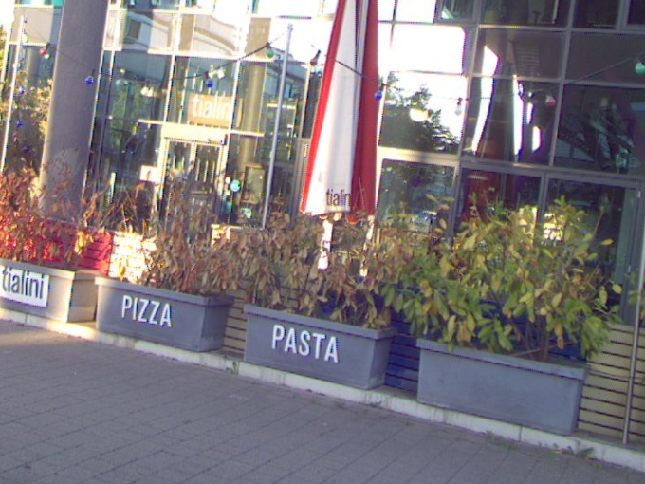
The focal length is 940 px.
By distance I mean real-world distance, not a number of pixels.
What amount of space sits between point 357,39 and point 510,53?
16.5 feet

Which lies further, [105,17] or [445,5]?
[445,5]

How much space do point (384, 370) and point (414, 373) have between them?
0.88 meters

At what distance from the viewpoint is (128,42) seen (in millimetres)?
17388

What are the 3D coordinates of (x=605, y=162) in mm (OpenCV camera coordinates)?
(4043, -1146, 14593)

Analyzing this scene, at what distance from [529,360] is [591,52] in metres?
9.04

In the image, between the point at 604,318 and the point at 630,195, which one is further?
the point at 630,195

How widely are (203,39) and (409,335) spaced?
1091 cm

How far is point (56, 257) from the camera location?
7.92 m

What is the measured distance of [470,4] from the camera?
15.5 meters

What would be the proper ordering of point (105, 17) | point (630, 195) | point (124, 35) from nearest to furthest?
point (105, 17) → point (630, 195) → point (124, 35)

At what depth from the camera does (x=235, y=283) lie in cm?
754

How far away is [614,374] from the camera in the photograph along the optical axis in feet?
21.9

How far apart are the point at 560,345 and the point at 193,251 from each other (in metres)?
2.78

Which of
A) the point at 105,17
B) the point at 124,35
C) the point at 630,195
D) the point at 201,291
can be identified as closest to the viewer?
the point at 201,291

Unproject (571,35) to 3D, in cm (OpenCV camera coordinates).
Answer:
(366, -300, 1475)

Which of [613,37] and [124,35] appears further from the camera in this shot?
[124,35]

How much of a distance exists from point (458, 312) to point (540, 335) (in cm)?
62

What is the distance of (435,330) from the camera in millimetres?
7136

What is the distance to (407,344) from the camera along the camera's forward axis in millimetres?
7110

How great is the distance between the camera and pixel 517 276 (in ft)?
21.1

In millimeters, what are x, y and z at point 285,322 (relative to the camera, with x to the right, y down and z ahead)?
(-287, 551, 6858)

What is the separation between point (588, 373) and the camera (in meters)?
6.36
